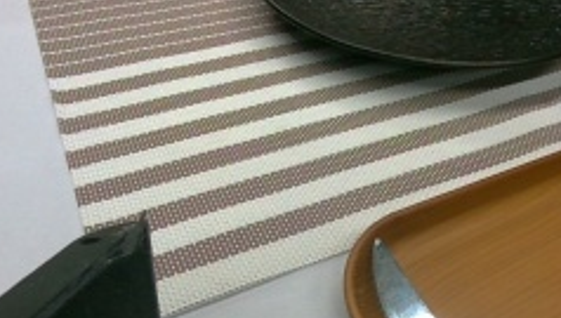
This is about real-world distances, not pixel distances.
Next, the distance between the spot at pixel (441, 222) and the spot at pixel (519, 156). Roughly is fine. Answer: Just about 62 mm.
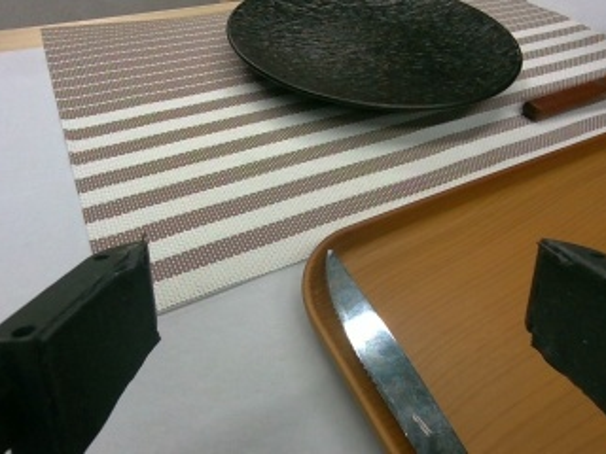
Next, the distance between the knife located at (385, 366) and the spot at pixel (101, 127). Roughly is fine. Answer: Just about 204 mm.
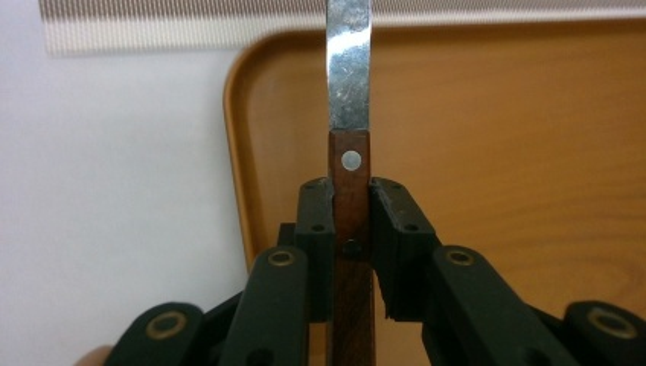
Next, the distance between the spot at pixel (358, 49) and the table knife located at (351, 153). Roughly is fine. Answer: Just about 29 mm.
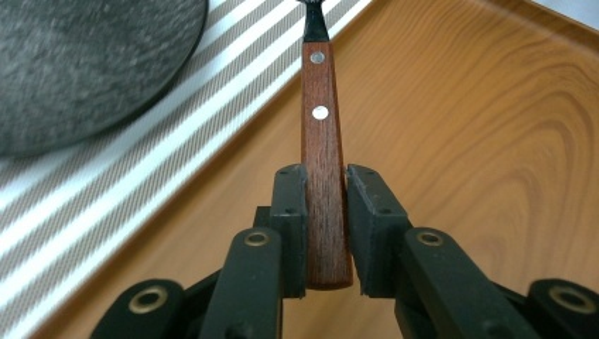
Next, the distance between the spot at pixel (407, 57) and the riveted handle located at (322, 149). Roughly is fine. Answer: Just about 153 mm.
